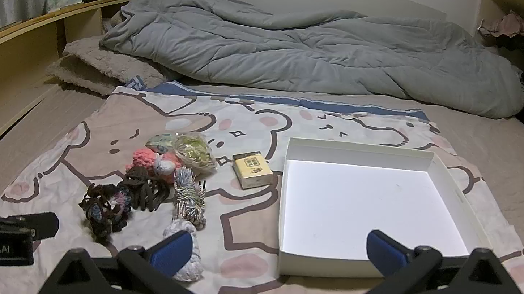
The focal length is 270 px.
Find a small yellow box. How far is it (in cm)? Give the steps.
Position in the image: (252, 170)
Endpoints: (236, 172), (268, 166)
Size in the image = √((268 - 236)² + (172 - 166)²) = 33 px
True size ≈ 5.8 cm
Distance = focal length · true size / size in the image = 270 · 5.8 / 33 = 47.5 cm
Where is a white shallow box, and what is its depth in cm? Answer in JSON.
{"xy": [343, 191], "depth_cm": 46.1}
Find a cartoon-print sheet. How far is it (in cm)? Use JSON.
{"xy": [238, 242], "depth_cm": 35.5}
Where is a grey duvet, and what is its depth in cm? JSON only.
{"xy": [208, 38], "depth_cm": 85.0}
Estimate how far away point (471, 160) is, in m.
0.605
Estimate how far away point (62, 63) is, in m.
0.696
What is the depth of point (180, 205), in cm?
36.0
